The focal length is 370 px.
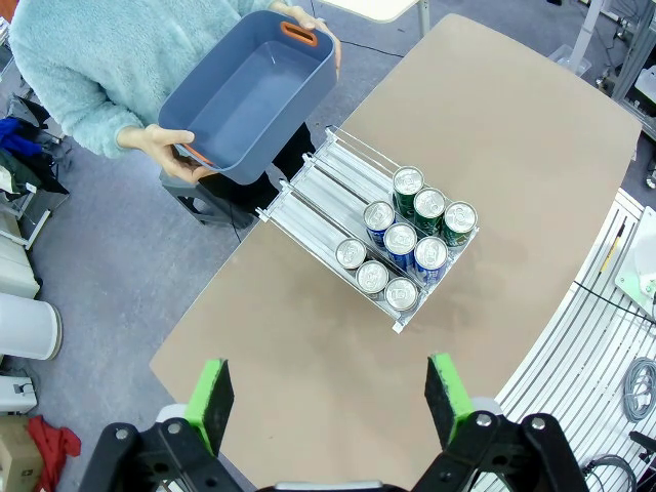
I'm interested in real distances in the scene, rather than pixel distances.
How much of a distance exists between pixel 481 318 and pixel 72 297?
2.34 m

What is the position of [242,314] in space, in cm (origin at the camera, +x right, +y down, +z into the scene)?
(-18.0, 13.6, 74.1)

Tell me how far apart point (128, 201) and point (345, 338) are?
1910 millimetres

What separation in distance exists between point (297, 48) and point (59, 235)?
2.40 meters

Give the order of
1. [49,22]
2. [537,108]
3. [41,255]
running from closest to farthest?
1. [49,22]
2. [537,108]
3. [41,255]

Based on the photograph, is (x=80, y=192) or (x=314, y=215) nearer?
(x=314, y=215)

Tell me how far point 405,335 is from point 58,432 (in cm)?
232.0

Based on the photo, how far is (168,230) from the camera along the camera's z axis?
6.251 feet

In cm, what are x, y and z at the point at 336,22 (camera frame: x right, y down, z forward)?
(4.7, -145.3, 206.1)

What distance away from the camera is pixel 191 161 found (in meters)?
0.57

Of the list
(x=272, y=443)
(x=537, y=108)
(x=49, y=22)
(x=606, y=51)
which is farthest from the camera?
(x=606, y=51)

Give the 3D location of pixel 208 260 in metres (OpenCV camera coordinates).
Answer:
(-0.610, 0.062, 1.798)

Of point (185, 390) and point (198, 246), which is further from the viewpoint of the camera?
point (198, 246)

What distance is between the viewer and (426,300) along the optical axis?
66.6 cm

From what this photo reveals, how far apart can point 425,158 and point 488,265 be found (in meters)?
0.26

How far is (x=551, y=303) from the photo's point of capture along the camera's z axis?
1.993ft

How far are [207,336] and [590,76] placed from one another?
2.35 metres

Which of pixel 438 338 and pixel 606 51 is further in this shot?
pixel 606 51

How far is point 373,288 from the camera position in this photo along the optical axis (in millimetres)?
570

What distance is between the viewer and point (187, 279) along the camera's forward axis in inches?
70.80

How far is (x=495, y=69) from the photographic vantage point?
0.76 metres

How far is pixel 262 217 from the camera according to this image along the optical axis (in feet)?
2.54

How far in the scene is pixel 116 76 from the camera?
54.3 centimetres
